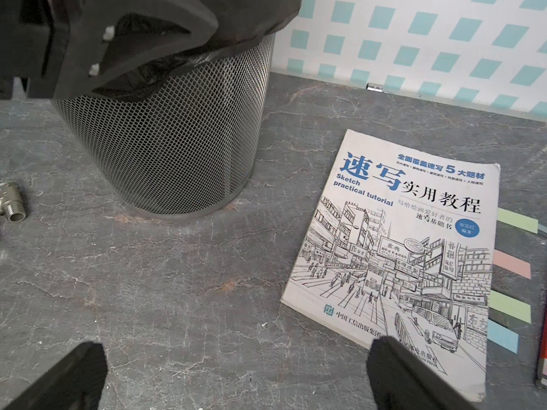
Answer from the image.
Q: How far is it from the fingertips to the book?
[A] 84 cm [B] 51 cm [C] 31 cm [D] 138 cm
A: C
Q: How far the fingers are from the pink sticky note?
[A] 29 cm [B] 58 cm [C] 41 cm
A: C
